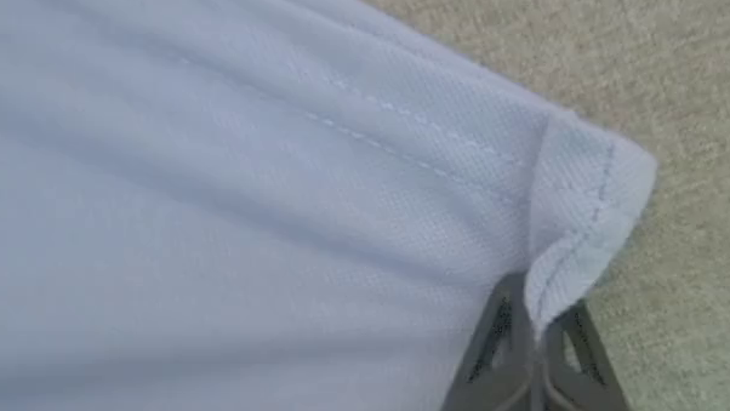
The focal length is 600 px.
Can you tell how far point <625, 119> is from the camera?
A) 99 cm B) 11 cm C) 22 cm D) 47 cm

B)

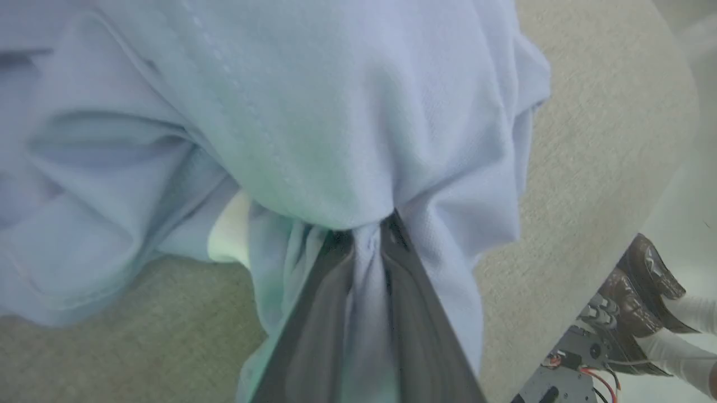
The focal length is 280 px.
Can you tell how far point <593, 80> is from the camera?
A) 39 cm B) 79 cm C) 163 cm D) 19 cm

D)

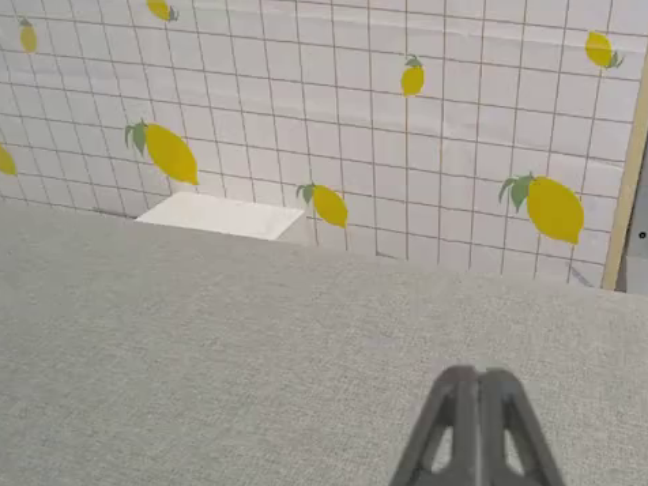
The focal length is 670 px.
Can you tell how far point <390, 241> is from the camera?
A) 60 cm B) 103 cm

B)

